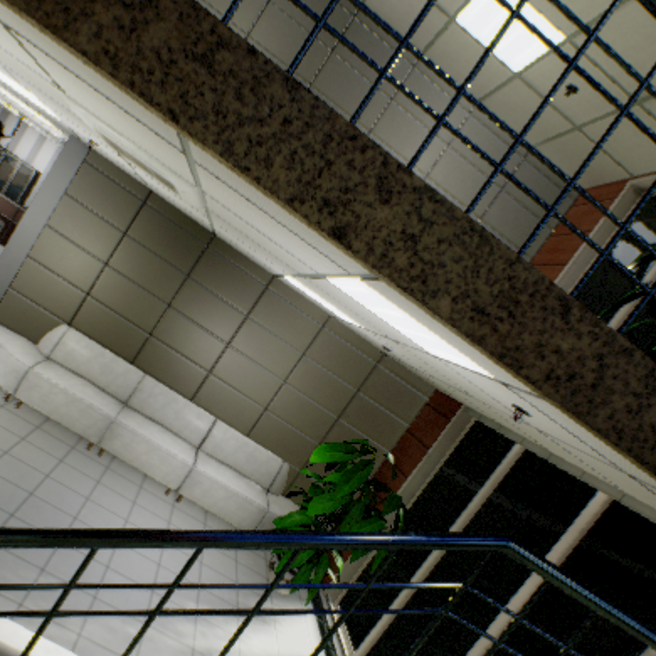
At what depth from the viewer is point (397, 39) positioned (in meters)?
1.89

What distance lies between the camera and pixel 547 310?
1866 millimetres

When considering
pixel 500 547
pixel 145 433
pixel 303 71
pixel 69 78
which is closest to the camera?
pixel 500 547

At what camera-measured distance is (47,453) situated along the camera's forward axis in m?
5.94

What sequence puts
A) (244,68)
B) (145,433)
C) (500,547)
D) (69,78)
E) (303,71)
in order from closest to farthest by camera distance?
(244,68) → (500,547) → (69,78) → (145,433) → (303,71)

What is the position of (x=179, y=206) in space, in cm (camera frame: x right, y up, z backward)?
(-187, 148, -673)

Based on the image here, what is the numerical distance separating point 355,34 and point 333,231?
6.92m

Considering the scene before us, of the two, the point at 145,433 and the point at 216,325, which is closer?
the point at 145,433

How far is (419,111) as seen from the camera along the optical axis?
7927 mm

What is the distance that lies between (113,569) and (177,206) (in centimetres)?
444

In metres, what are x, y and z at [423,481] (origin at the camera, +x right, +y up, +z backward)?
(1.27, -2.12, -7.29)

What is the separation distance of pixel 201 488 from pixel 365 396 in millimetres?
2813

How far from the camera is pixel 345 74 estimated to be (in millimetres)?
7697

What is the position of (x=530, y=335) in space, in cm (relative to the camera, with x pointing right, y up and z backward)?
(66, -4, -186)

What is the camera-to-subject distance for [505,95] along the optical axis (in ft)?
24.8

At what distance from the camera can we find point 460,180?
812 cm

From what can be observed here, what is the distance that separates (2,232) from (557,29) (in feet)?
47.3

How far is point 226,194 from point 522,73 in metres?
5.34

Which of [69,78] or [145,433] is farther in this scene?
[145,433]

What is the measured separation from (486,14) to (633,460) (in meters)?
5.90

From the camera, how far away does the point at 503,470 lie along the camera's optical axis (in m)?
6.06

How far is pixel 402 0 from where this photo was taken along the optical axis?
23.3 feet
